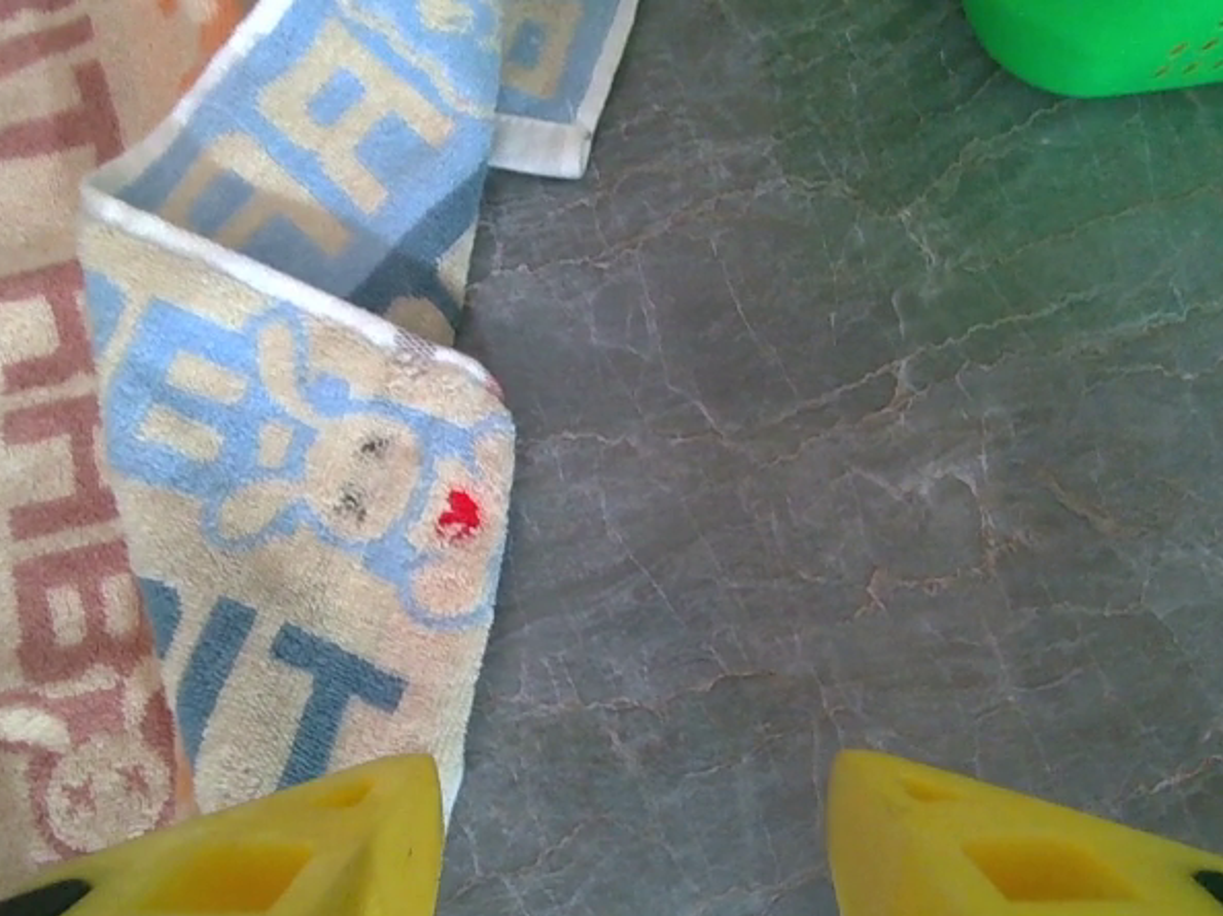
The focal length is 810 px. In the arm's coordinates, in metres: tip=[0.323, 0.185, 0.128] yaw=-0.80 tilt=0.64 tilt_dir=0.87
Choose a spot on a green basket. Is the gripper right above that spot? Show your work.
Green basket: pixel (1067, 46)
Going straight down, the gripper lands at: (664, 706)
Error right in the image ~ 0.100 m
Error up in the image ~ 0.158 m
Image right, in the arm's axes = (cos(yaw), sin(yaw)) = (cos(-0.80), sin(-0.80)) = (0.697, -0.717)
Image up, in the arm's axes = (-sin(yaw), cos(yaw)) = (0.717, 0.697)
Move = error right * image right + error up * image up = 0.100 * (0.697, -0.717) + 0.158 * (0.717, 0.697) = (0.183, 0.038) m
New position = tip + move = (0.323, 0.185) + (0.183, 0.038) = (0.506, 0.223) m
Distance to move = sqrt(0.183**2 + 0.038**2) = 0.187 m
Lined up (within 0.02 m)? 0.187 >= 0.02, so no
